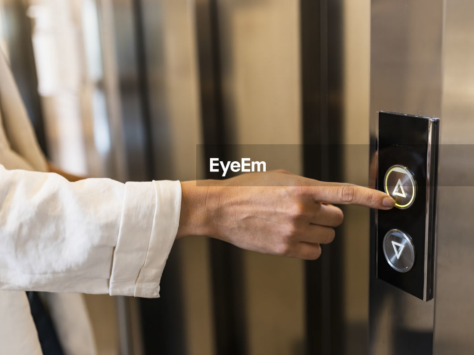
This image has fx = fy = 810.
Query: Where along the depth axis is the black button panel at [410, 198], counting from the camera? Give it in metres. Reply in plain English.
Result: The z-distance from the camera to the black button panel at [410, 198] is 0.777 metres.
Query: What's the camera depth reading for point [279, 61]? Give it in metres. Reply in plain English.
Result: Point [279, 61] has a depth from the camera of 1.198 metres.
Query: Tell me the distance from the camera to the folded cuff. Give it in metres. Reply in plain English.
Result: The folded cuff sits 0.883 metres from the camera.
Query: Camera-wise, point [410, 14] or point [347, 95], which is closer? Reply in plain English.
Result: Out of point [410, 14] and point [347, 95], closest to the camera is point [410, 14].
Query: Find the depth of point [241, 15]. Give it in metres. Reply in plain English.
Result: Judging by eye, point [241, 15] is 1.206 metres from the camera.
